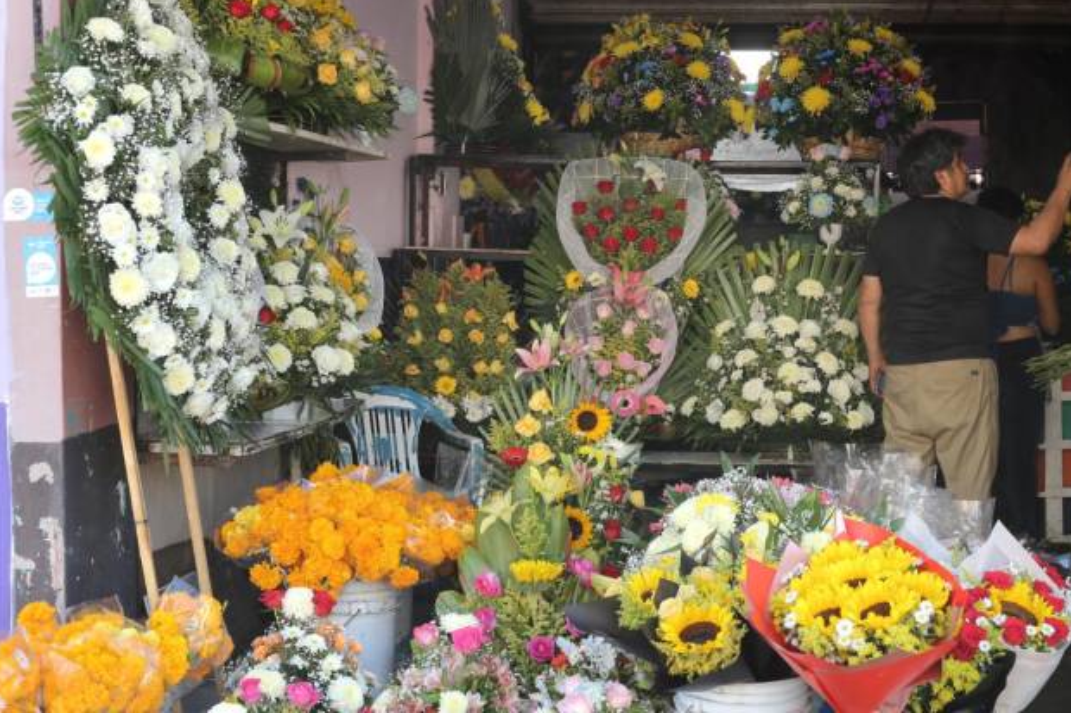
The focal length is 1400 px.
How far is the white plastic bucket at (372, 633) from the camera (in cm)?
321.3
